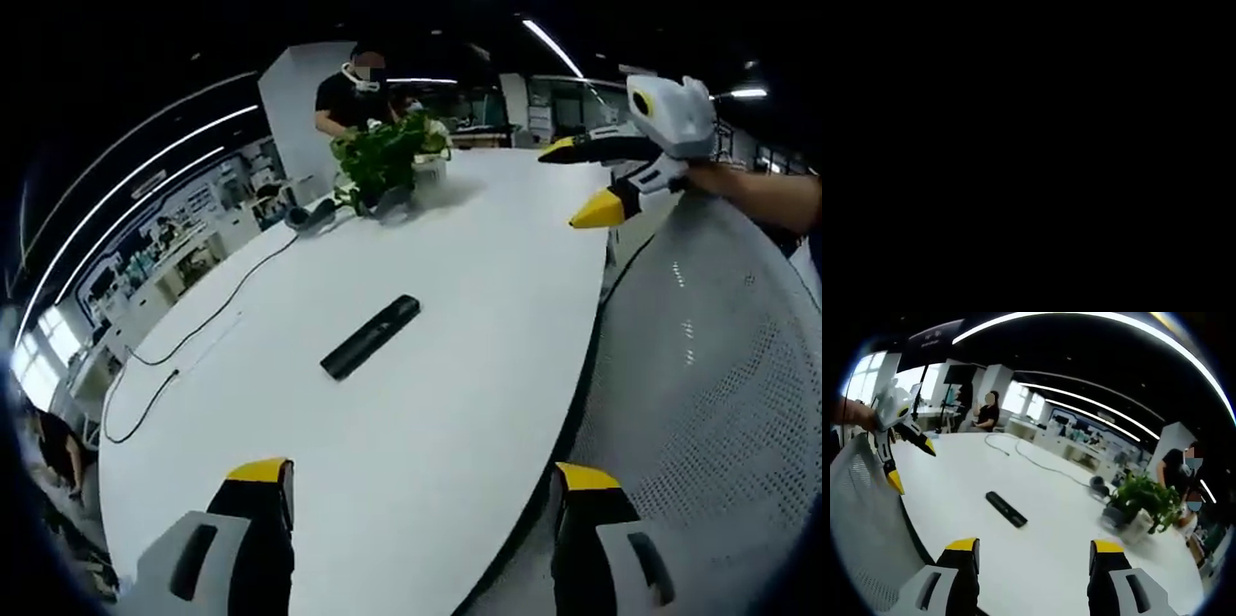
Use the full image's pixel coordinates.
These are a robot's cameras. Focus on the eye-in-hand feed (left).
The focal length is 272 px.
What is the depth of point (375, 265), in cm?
47.1
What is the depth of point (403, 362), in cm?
30.4
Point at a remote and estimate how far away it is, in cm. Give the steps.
Pixel: (370, 337)
Opposite edges: (327, 374), (415, 297)
Size in the image = √((415 - 327)² + (374 - 297)²) = 117 px
Actual size ≈ 14.9 cm
Depth = focal length · actual size / size in the image = 272 · 14.9 / 117 = 34.6 cm
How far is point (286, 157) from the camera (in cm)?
265.0
